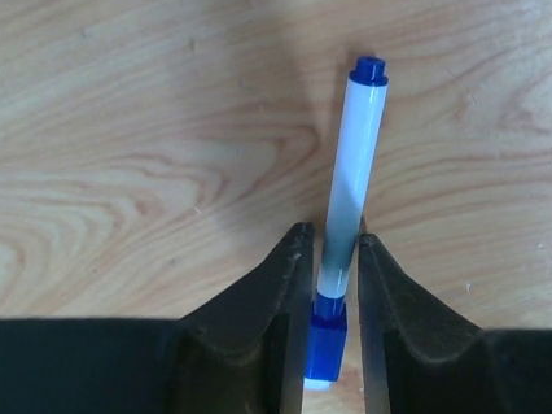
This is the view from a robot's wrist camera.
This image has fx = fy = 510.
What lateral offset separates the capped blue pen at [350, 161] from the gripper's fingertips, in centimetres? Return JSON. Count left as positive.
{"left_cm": -0.4}
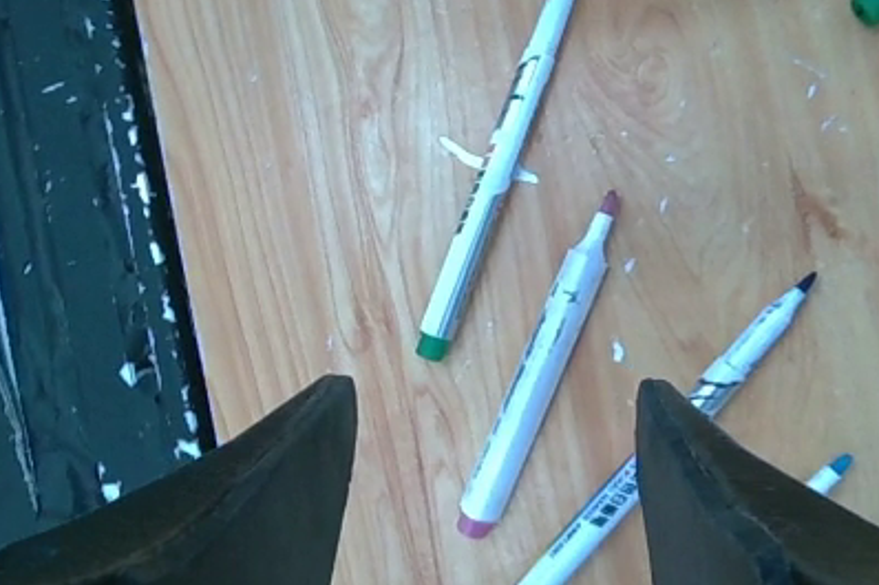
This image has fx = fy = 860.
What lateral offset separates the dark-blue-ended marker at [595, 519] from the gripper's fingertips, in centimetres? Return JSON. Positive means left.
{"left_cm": -2.5}
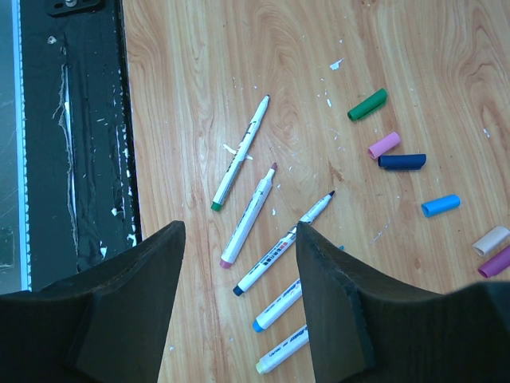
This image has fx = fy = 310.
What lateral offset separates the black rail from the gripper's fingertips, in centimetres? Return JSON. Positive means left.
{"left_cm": 19.2}
